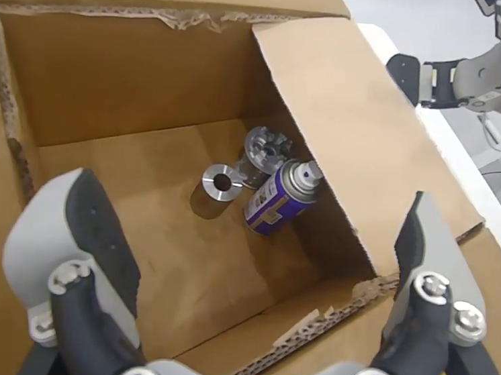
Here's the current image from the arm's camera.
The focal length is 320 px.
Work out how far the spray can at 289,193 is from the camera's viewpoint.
10.5 inches.
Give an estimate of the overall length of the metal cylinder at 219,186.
2.4 inches.
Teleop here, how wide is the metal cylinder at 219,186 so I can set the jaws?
1.4 inches.
